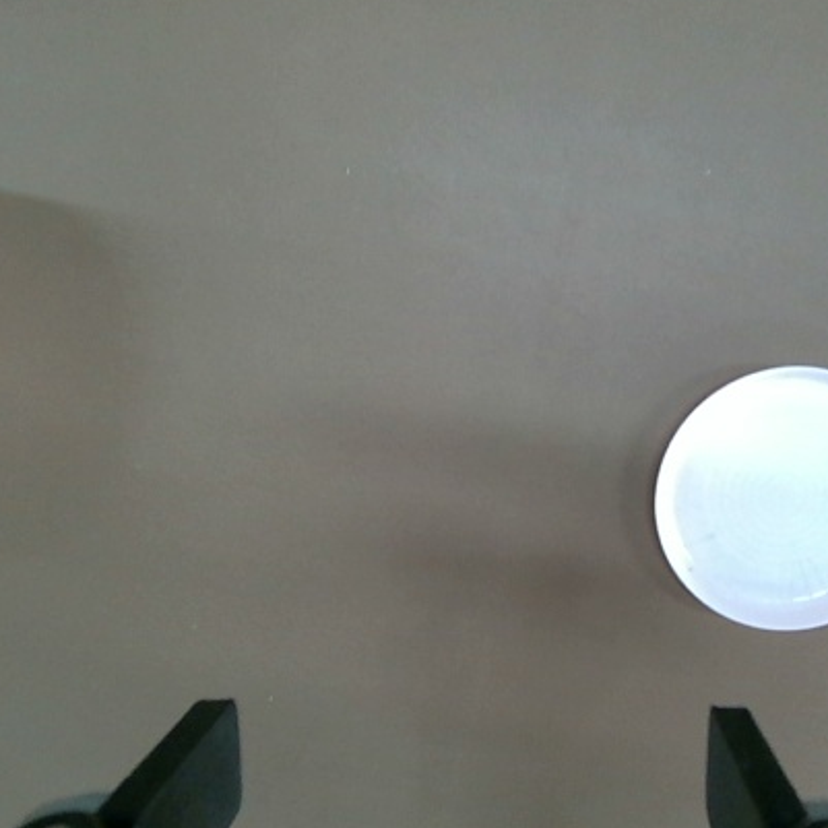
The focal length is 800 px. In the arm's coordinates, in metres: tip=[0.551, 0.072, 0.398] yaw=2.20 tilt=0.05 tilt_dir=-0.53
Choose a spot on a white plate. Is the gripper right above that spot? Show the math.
White plate: at (791, 478)
Going straight down, the gripper lands at: (539, 441)
Offset right in the image ≈ 0.177 m
Offset up in the image ≈ -0.026 m
Image right, in the arm's axes = (cos(yaw), sin(yaw)) = (cos(2.20), sin(2.20)) = (-0.589, 0.808)
Image up, in the arm's axes = (-sin(yaw), cos(yaw)) = (-0.808, -0.589)
Move = offset right * image right + offset up * image up = 0.177 * (-0.589, 0.808) + (-0.026) * (-0.808, -0.589) = (-0.083, 0.158) m
Target = tip + move = (0.551, 0.072) + (-0.083, 0.158) = (0.468, 0.230) m
Length of the move = sqrt((-0.083)^2 + 0.158^2) = 0.178 m
Lined up (within 0.02 m)? 0.178 >= 0.02, so no
